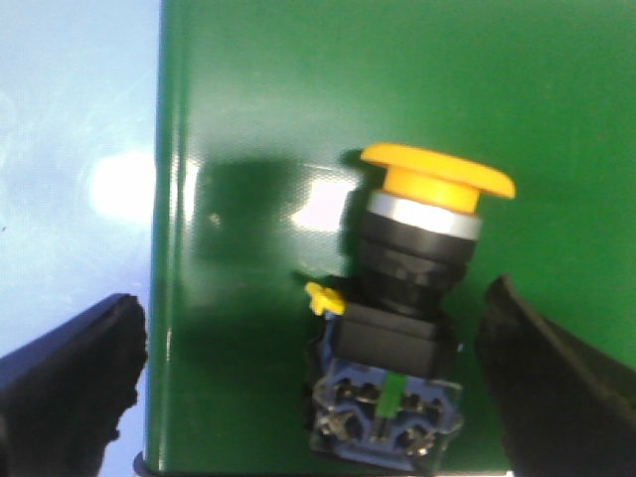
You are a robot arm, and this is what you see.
**Question:** How far back from the spot at pixel <568, 223> is the spot at pixel <22, 60> along the optical axis in cm? Just the number.
**Answer:** 4.1

**Question:** Estimate, in the real 3D scene, the distance from the spot at pixel <45, 361> to the spot at pixel <28, 123>. Give it in cm. Just the number.
**Answer:** 14.3

**Question:** Which one is more in the foreground, the spot at pixel <39, 278> or the spot at pixel <45, 361>?
**Answer:** spot at pixel <45, 361>

**Question:** Estimate depth: the spot at pixel <556, 266>. Give it in cm. Just the number.
**Answer:** 14.8

**Question:** The spot at pixel <28, 123> — depth in cm? Just the number.
**Answer:** 18.9

**Question:** Where along the depth axis is the spot at pixel <618, 243>, counting from the camera in cm? Just the number.
**Answer:** 15.0

